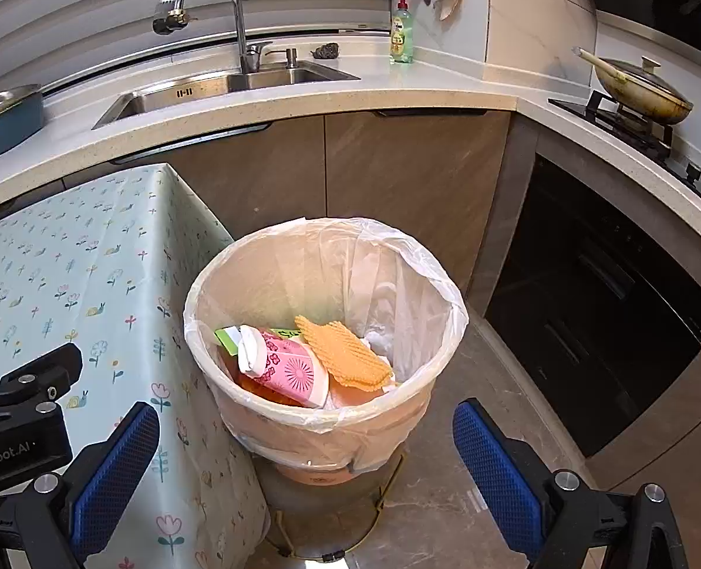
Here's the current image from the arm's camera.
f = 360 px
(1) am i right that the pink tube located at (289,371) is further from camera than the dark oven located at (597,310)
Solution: no
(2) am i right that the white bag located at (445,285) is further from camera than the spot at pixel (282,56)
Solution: no
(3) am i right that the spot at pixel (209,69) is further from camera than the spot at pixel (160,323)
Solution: yes
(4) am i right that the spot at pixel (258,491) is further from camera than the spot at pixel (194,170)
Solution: no
